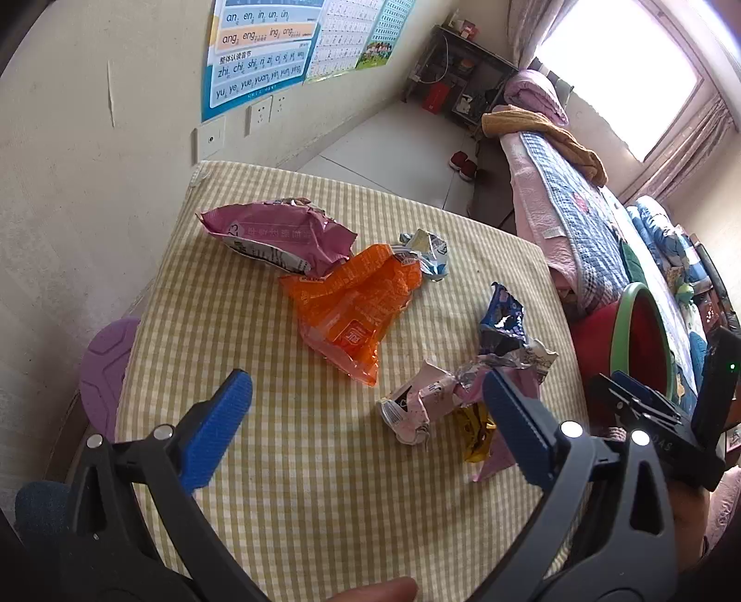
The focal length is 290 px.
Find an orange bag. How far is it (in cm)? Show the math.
Location: (356, 302)
Opposite edges: (318, 352), (364, 249)
Apparent size = sqrt((364 - 318)**2 + (352 - 249)**2) = 113 px
True size ~ 9.1 cm
Distance from the camera = focal length * true size / apparent size = 290 * 9.1 / 113 = 23.4 cm
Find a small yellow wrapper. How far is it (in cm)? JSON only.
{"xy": [472, 430], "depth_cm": 22.5}
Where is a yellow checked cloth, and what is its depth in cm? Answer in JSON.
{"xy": [323, 487], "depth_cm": 17.6}
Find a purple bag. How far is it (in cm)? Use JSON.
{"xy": [278, 235], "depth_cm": 22.7}
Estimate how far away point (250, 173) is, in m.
0.312
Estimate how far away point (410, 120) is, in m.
1.694
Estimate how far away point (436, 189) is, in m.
1.288
